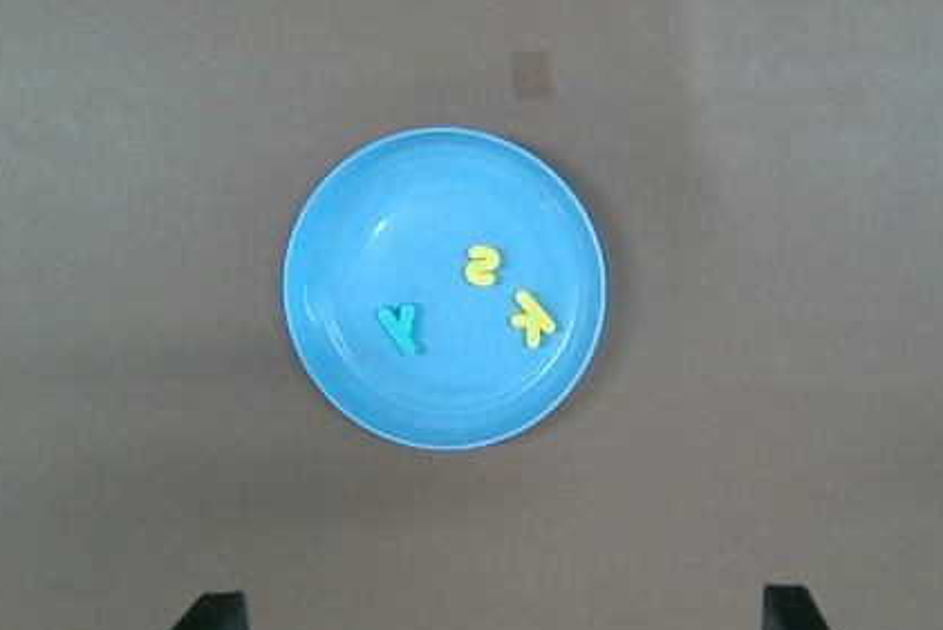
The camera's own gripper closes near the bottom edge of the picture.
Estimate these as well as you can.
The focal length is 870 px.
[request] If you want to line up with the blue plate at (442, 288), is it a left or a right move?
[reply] left
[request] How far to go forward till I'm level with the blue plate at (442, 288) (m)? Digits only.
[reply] 0.389
